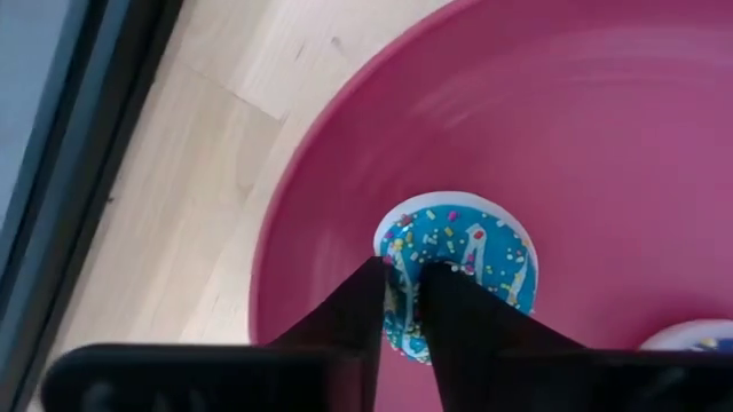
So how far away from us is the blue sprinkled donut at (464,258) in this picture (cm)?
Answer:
The depth is 9.9 cm.
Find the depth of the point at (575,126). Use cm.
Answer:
10.3 cm, roughly.
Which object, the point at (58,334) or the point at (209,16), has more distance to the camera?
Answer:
The point at (58,334) is further.
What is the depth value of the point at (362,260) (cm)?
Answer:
It's roughly 11.3 cm from the lens.
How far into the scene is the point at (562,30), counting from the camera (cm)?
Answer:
Maybe 9.4 cm.
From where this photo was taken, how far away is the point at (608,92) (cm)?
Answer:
The depth is 10.0 cm.
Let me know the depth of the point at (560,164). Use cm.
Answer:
It's about 10.6 cm away.
